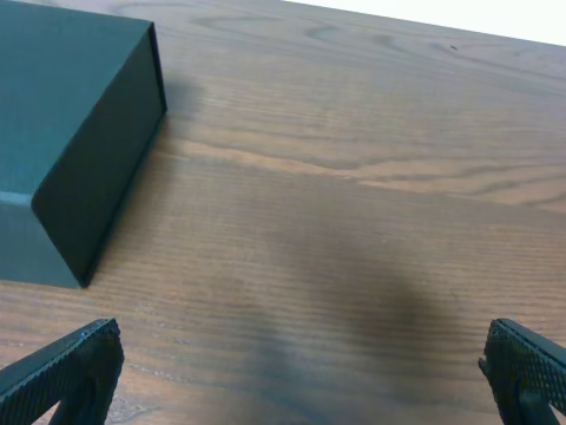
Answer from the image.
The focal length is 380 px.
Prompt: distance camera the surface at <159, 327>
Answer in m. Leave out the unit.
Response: 0.222

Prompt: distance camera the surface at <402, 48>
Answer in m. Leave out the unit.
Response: 0.474

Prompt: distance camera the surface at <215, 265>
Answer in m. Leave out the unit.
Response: 0.251

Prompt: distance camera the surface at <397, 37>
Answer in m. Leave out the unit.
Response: 0.495

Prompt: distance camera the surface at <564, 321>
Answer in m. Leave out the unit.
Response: 0.247

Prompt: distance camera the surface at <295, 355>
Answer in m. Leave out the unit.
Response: 0.218

